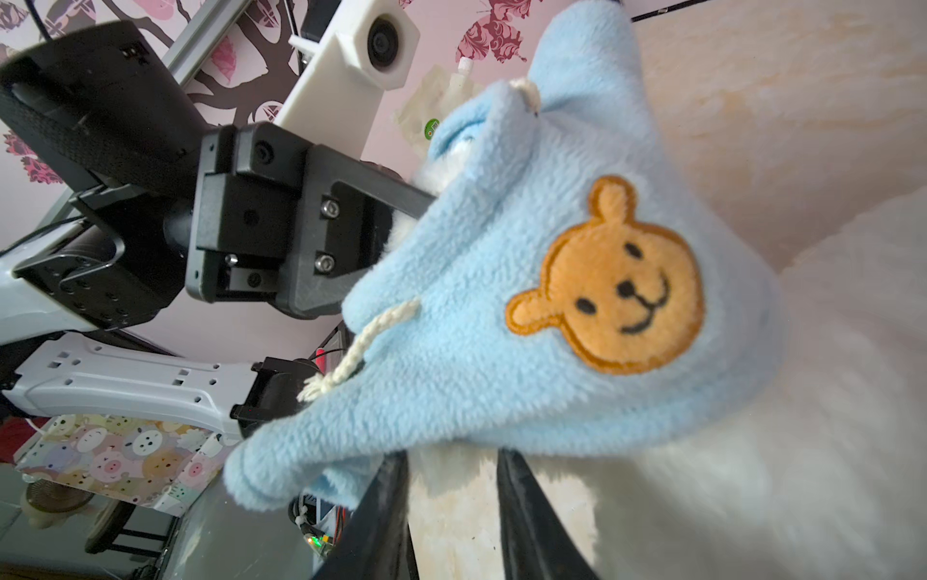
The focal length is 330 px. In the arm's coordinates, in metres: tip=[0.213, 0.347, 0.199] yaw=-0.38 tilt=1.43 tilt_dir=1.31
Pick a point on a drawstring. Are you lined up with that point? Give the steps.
Drawstring: at (397, 315)
Spot straight below the gripper: (446, 461)
Error right in the image: about 0.015 m (measured parallel to the ground, though from here the point appears left of the landing spot)
Error up in the image: about 0.016 m
Image right, in the arm's axes = (cos(yaw), sin(yaw)) = (cos(-0.38), sin(-0.38)) = (0.929, -0.371)
Image up, in the arm's axes = (-sin(yaw), cos(yaw)) = (0.371, 0.929)
Move = error right * image right + error up * image up = 0.015 * (0.929, -0.371) + 0.016 * (0.371, 0.929) = (0.020, 0.009) m
Target = tip + move = (0.213, 0.347) + (0.020, 0.009) = (0.233, 0.356) m
Length of the move = sqrt(0.020^2 + 0.009^2) = 0.022 m
Lined up (within 0.02 m)? 0.022 >= 0.02, so no
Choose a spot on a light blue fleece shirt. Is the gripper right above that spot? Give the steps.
Light blue fleece shirt: at (594, 331)
Spot straight below the gripper: (446, 461)
Error right in the image: about 0.054 m
Error up in the image: about 0.002 m
Image right, in the arm's axes = (cos(yaw), sin(yaw)) = (cos(-0.38), sin(-0.38)) = (0.929, -0.371)
Image up, in the arm's axes = (-sin(yaw), cos(yaw)) = (0.371, 0.929)
Move = error right * image right + error up * image up = 0.054 * (0.929, -0.371) + 0.002 * (0.371, 0.929) = (0.051, -0.018) m
Target = tip + move = (0.213, 0.347) + (0.051, -0.018) = (0.264, 0.329) m
Length of the move = sqrt(0.051^2 + (-0.018)^2) = 0.054 m
Lined up (within 0.02 m)? 0.054 >= 0.02, so no
